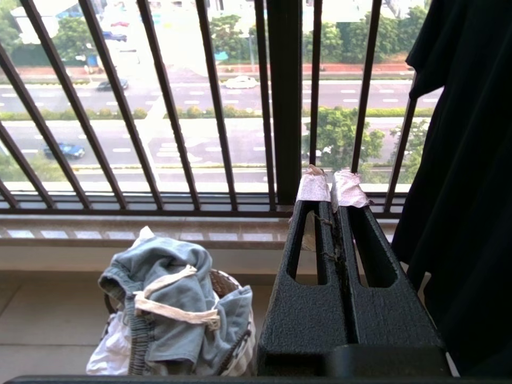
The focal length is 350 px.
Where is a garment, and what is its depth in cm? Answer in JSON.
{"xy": [157, 272], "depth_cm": 84.6}
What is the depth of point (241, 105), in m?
0.95
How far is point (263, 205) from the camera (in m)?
1.19
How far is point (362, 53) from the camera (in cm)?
82.4
